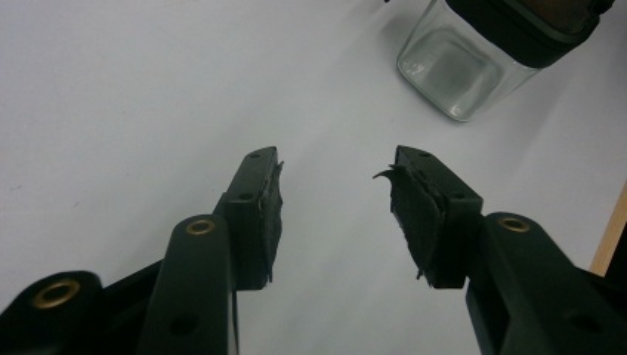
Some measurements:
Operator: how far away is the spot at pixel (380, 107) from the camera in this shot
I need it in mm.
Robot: About 225 millimetres.
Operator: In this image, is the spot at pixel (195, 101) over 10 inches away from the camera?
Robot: No.
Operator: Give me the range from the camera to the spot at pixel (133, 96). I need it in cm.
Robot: About 19.9 centimetres.
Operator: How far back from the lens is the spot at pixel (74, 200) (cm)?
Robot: About 17.5 centimetres.
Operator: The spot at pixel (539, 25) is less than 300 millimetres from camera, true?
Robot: Yes.
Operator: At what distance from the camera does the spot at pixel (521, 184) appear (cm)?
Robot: About 22.4 centimetres.
